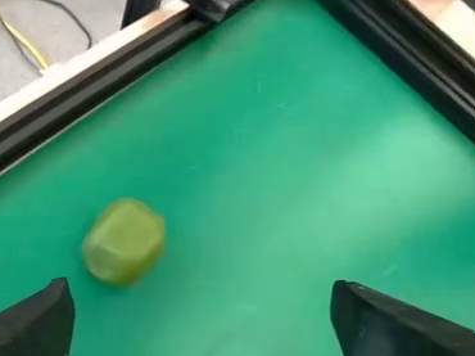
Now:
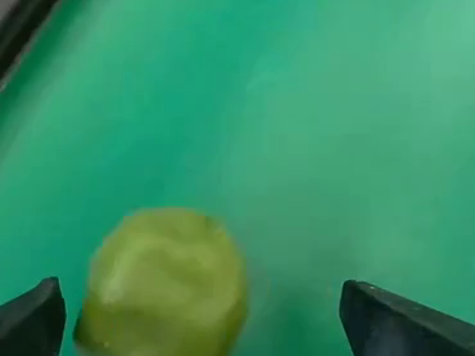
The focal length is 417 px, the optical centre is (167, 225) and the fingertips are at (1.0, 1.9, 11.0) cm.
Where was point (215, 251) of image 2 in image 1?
[150, 224]
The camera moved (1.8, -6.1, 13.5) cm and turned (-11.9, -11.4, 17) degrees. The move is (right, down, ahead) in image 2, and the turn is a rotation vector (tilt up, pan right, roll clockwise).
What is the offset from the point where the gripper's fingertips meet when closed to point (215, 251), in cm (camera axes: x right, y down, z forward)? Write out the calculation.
Match in image 1: (150, 224)
Lens distortion: small
With the camera's turn undone = (150, 224) rotated by (11.9, 11.4, -17) degrees = (220, 129)
Parallax in y = 129 − 251 = -122 px
Pixels from centre = 129 − 225 = -96 px
Depth = (focal length × move down − pixels from centre × move ahead) ÷ parallax = (417 × (-6.1) − (-96) × 13.5) ÷ (-122) = (-2543.7 − (-1296)) ÷ (-122) = -1247.7 ÷ (-122) = 10.2 cm
Right of the camera = (x − centre x) × depth ÷ focal length = (215 − 167) × 10.2 ÷ 417 = 1.2 cm
Down from the camera = (y − centre y) × depth ÷ focal length = (251 − 225) × 10.2 ÷ 417 = 0.6 cm
Offset = (right, down, depth) − fingertips = (1.2, 0.6, 10.2) − (1.0, 1.9, 11.0) = (0.2, -1.3, -0.8) cm
Would closing now pinch that exact spot? maybe
